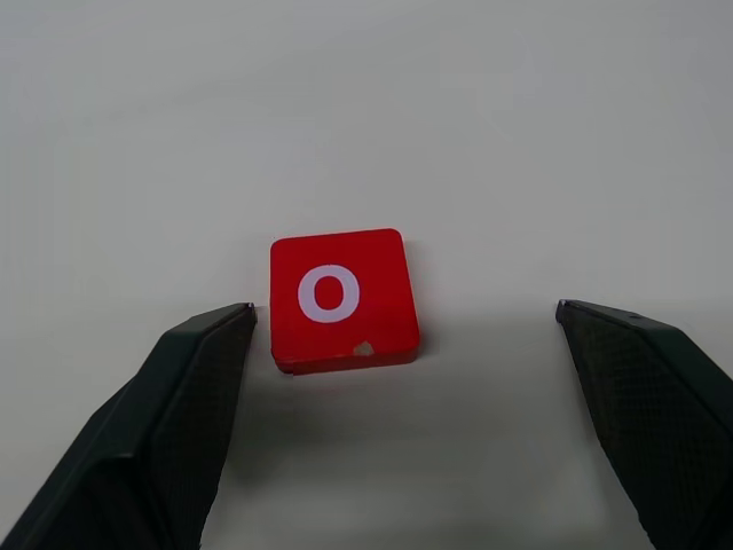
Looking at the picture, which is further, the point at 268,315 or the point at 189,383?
the point at 268,315

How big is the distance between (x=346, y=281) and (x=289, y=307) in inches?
0.56

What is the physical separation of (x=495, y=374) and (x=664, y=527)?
1.80 inches

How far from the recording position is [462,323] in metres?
0.115

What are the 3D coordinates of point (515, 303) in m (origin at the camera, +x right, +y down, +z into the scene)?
(0.040, 0.007, 0.116)

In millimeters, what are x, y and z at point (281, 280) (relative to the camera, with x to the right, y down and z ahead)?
(-18, 1, 104)

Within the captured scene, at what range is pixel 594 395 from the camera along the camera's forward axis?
0.286 ft

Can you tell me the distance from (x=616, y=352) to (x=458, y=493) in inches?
1.72

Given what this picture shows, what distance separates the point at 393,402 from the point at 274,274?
0.041 meters

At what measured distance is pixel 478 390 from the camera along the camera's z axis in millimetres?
107

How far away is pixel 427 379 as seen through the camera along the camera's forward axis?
0.356 ft

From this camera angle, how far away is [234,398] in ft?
0.275

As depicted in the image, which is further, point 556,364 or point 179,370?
point 556,364

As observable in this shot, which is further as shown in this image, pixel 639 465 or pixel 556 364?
pixel 556 364

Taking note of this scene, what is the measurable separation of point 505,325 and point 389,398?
0.034 m

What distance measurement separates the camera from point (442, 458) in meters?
0.099

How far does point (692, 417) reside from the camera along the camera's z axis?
2.39 inches

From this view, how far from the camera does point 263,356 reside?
11.1 cm

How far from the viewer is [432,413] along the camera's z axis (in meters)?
0.105

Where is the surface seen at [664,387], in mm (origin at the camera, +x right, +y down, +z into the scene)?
(45, 17, 66)
